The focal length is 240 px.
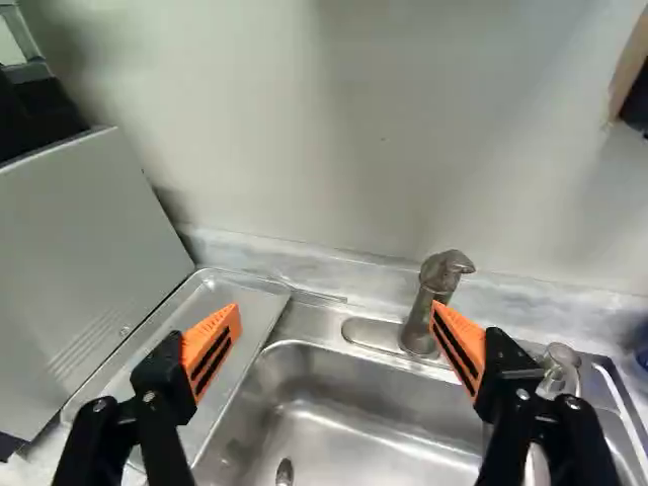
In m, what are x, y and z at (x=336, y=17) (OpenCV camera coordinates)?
(0.004, -0.257, 0.258)

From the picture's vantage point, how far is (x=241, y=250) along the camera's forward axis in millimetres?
522

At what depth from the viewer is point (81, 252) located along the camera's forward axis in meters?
0.331

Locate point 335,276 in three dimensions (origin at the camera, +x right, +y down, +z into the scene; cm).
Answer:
(0.5, 4.8, 48.9)

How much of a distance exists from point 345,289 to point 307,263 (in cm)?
9.5

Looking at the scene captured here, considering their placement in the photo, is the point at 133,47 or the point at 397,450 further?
the point at 397,450

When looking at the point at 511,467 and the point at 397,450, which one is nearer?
the point at 511,467

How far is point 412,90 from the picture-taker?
0.932ft

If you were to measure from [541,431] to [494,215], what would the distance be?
320 millimetres

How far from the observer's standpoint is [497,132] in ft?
0.942

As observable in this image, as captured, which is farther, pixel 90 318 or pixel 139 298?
pixel 139 298

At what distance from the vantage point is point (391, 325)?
442 mm

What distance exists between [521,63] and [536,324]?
39.9 centimetres

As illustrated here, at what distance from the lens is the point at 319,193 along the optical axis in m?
0.410

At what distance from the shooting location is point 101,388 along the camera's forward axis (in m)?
0.373

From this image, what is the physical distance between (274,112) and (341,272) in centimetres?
29.3

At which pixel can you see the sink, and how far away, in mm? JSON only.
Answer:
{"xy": [343, 421], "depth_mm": 497}

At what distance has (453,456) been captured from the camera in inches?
17.52
